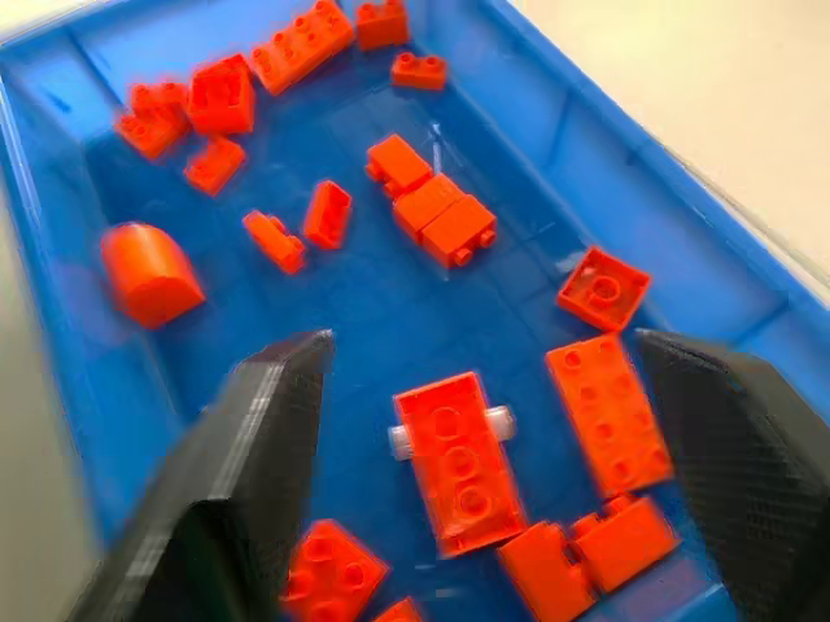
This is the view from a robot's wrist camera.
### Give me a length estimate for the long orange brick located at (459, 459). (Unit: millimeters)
55

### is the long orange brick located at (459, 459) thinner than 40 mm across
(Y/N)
Y

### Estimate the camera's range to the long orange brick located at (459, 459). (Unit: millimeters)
171

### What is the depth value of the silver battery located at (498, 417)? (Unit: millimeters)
180

